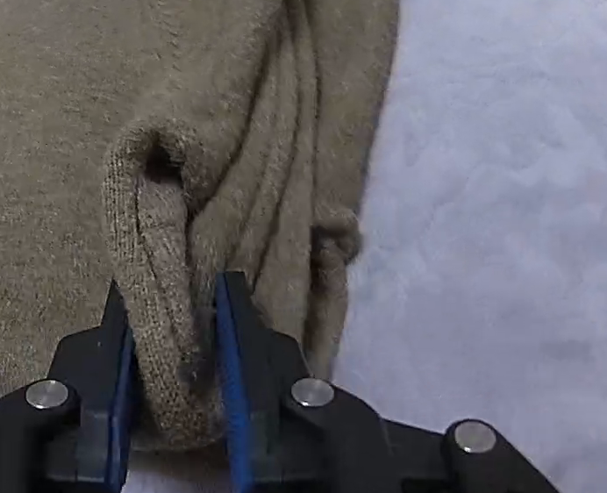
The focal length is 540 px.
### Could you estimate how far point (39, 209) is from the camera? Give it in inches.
5.9

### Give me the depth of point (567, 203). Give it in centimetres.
14.2

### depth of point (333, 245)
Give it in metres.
0.152

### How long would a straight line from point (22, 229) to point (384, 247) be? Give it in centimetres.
10.7

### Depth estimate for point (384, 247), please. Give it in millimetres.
154

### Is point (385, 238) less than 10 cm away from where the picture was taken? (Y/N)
N

